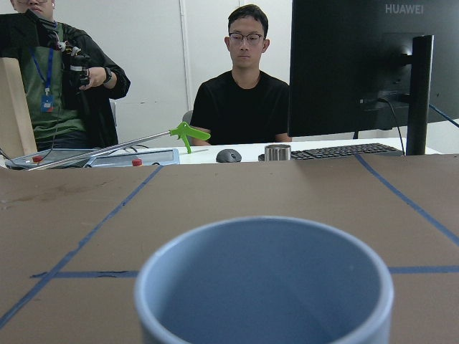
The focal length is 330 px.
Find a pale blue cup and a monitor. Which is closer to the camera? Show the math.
Pale blue cup: pixel (314, 295), depth ≈ 15.3 cm
Monitor: pixel (356, 59), depth ≈ 73.0 cm
Depths: 15.3 < 73.0
Closer: pale blue cup
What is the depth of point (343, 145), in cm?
118.8
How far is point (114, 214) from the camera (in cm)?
45.7
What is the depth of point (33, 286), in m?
0.301
